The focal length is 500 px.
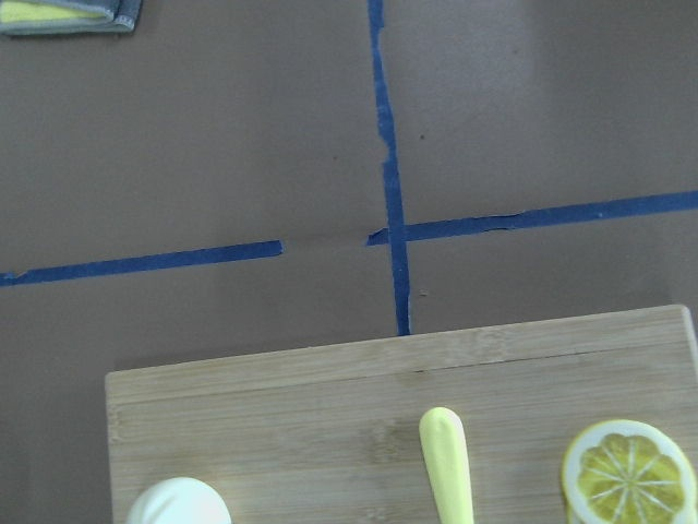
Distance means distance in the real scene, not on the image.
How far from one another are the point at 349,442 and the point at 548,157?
19.7cm

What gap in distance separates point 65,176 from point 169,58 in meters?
0.110

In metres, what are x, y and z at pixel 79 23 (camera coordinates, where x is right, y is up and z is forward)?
(-0.191, 0.167, 0.354)

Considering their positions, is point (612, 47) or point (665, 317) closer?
point (665, 317)

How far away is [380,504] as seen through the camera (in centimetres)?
27.1

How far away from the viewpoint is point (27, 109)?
0.366 metres

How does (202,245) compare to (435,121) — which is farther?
(202,245)

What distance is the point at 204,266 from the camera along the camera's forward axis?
0.326 meters

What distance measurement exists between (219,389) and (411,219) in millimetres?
151

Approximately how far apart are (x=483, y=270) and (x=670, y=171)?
0.114 meters

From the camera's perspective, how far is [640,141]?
11.10 inches

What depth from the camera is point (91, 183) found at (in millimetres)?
349

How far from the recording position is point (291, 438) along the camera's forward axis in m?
0.285

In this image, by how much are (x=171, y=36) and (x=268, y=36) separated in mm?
71

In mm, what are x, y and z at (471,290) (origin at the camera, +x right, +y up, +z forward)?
(70, -18, 291)

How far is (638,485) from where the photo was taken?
0.792 ft

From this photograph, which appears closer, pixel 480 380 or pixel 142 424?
pixel 480 380

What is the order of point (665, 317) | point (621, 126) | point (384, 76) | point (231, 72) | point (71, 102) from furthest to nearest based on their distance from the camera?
point (71, 102)
point (231, 72)
point (384, 76)
point (621, 126)
point (665, 317)

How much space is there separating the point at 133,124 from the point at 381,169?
17.6 cm

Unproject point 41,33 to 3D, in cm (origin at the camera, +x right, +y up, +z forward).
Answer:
(-22.6, 16.6, 36.7)

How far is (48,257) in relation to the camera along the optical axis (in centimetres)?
35.0

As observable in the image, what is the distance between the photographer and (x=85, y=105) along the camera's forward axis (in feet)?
1.169

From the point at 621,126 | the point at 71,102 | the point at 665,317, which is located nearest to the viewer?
the point at 665,317
